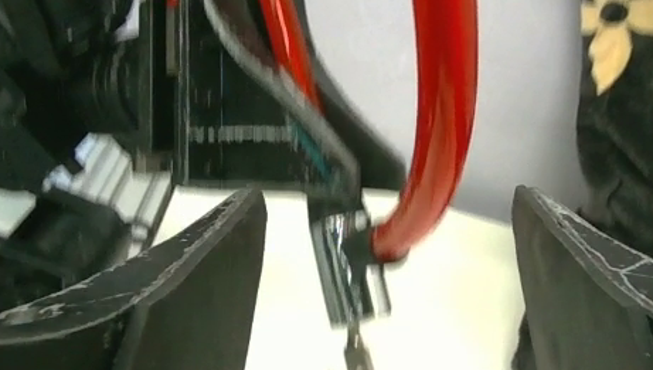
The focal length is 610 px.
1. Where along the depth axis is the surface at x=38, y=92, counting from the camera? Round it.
About 34 centimetres.
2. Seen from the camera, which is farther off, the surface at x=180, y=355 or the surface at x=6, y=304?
The surface at x=6, y=304 lies farther out.
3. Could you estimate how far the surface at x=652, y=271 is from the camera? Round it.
9 centimetres, roughly.
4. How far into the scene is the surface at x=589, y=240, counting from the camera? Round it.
The camera is 10 centimetres from the surface at x=589, y=240.
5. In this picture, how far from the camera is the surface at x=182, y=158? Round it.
It's 26 centimetres away.
